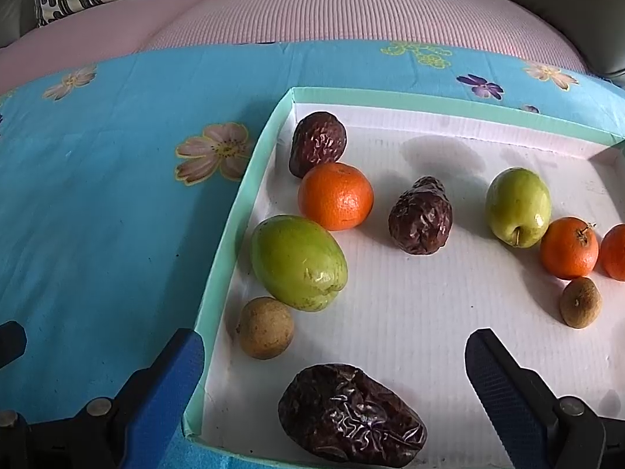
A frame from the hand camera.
If this photo were flipped vertically, top to bottom, would the small brown fruit at <582, 301> be on the right or left side of the green fruit at <299, 261>?
1. right
2. left
=> 1. right
Numbering them 1 and 2 from the right in this photo, which gets number 1, the small brown fruit at <582, 301> or the green fruit at <299, 261>?
1. the small brown fruit
2. the green fruit
=> 1. the small brown fruit
